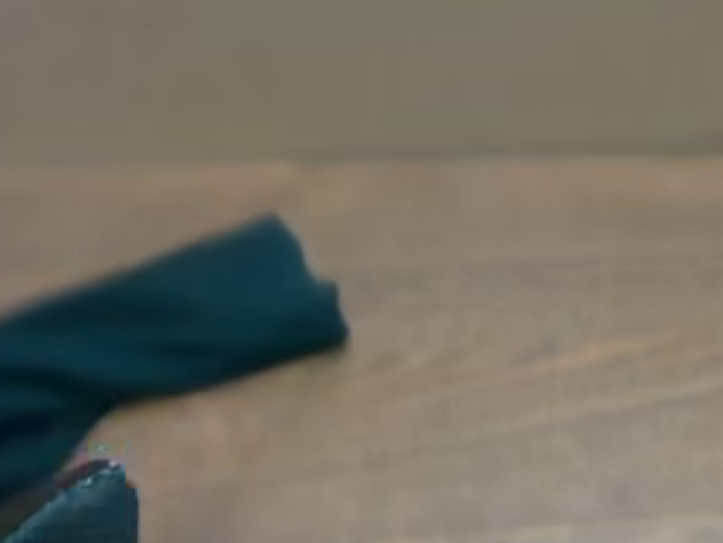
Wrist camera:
Input: From the viewpoint of this shot, is the spot at pixel (216, 250) under 20 centimetres away?
Output: no
Input: Out of the spot at pixel (660, 299) and the spot at pixel (3, 413), which is closer in? Reply in plain English.
Output: Of the two, the spot at pixel (660, 299) and the spot at pixel (3, 413), the one nearest the camera is the spot at pixel (3, 413).
Input: How far from the spot at pixel (591, 352) is the spot at pixel (3, 413)? Reply in plain English.
Output: In the real scene, the spot at pixel (3, 413) and the spot at pixel (591, 352) are separated by 26.5 centimetres, point to point.
Input: Which one is more distant from the lens: the spot at pixel (1, 499) or the spot at pixel (591, 352)? Reply in plain English.
Output: From the camera's viewpoint, the farther of the spot at pixel (1, 499) and the spot at pixel (591, 352) is the spot at pixel (591, 352).
Input: Say the depth of the spot at pixel (380, 17). Reply in plain English.
Output: The spot at pixel (380, 17) has a depth from the camera of 56.5 centimetres.
Input: What's the z-distance of the spot at pixel (695, 150) from the camera? Reply in plain English.
Output: The camera sees the spot at pixel (695, 150) at a depth of 59.4 centimetres.
Input: Taking depth into account, what's the distance between the spot at pixel (695, 150) and the spot at pixel (380, 17)? Reply in plain English.
Output: The Euclidean distance from the spot at pixel (695, 150) to the spot at pixel (380, 17) measures 27.5 centimetres.
